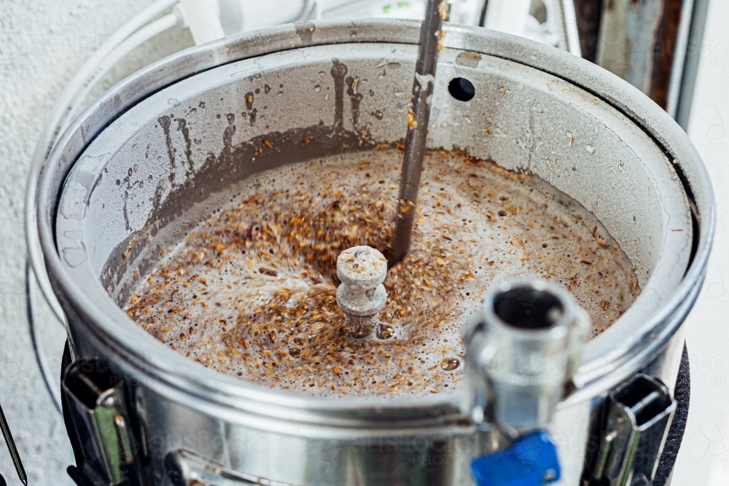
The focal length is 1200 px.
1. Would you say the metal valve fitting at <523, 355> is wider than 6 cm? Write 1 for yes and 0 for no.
0
